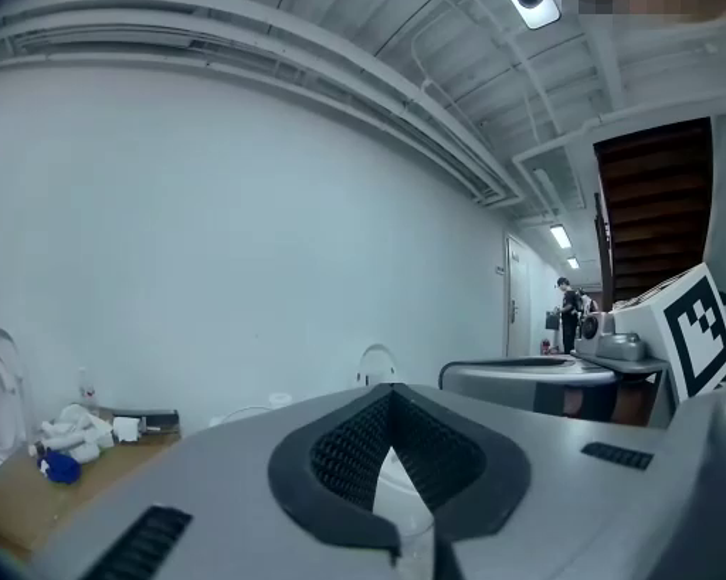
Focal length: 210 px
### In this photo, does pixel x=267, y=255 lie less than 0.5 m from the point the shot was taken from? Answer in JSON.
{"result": false}

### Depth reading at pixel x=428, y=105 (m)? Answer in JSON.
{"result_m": 1.11}

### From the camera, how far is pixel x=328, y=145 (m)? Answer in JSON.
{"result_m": 1.27}

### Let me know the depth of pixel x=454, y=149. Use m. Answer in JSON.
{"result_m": 1.48}

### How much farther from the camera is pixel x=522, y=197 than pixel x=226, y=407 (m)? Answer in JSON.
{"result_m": 1.05}

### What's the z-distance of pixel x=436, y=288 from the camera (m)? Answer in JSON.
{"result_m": 1.73}

